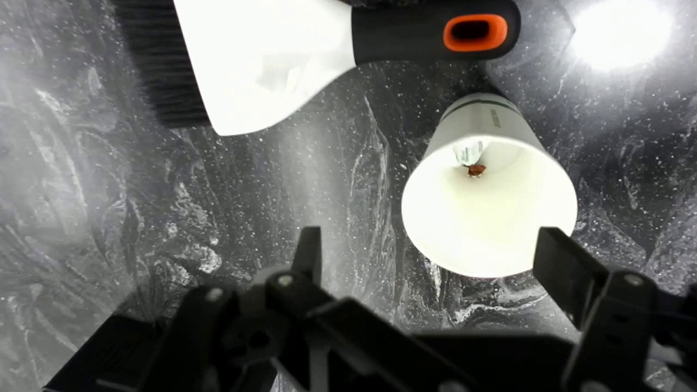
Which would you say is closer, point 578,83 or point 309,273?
point 309,273

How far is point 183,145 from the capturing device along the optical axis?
0.370 meters

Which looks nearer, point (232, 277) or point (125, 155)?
point (125, 155)

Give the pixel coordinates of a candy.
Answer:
(468, 154)

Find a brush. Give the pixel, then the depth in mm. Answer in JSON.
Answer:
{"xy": [267, 60], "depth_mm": 273}

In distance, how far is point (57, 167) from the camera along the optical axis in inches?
16.88

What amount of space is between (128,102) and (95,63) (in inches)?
1.53

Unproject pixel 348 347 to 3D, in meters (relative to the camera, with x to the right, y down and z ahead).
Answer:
(-0.001, 0.031, 0.083)

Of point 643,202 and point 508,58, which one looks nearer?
point 508,58

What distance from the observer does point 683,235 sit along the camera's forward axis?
0.303 m

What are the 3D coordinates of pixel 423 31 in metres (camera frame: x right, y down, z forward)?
(0.045, -0.103, 0.247)

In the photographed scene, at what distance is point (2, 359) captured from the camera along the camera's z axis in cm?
73.5

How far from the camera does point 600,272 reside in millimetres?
126

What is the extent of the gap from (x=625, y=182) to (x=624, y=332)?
25.2cm

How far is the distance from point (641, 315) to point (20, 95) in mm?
504

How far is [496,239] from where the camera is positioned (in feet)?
0.765

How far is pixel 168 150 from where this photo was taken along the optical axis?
37.9cm

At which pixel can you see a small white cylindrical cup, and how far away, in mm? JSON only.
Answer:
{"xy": [484, 231], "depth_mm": 240}

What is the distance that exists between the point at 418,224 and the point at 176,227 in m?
0.307

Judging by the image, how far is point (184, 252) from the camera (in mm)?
451
